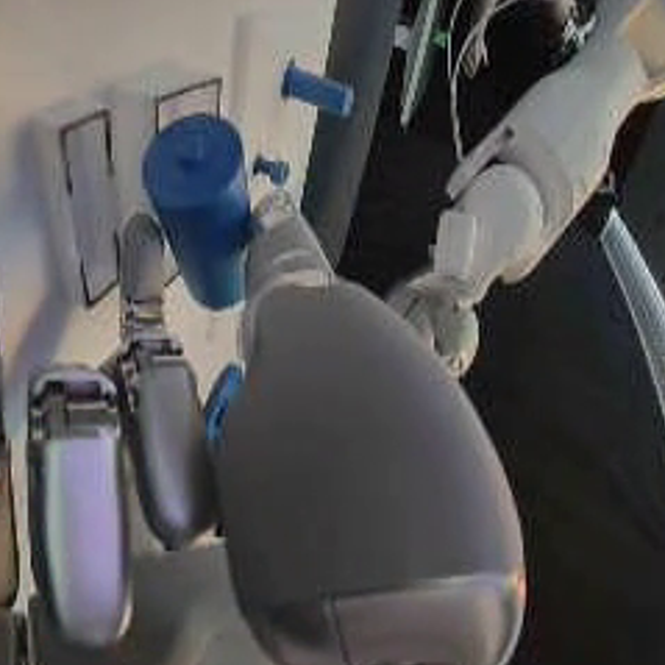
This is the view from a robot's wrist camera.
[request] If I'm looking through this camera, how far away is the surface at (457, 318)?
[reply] 0.370 m.
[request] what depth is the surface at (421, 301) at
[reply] 0.397 m.
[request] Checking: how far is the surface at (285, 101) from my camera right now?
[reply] 0.236 m.
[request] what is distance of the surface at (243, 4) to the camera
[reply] 0.155 m.
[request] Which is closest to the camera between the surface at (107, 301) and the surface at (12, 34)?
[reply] The surface at (12, 34).
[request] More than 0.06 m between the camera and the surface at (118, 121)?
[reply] Yes.
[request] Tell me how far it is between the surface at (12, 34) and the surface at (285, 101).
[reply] 0.194 m.
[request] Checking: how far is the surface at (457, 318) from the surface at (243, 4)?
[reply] 0.294 m.
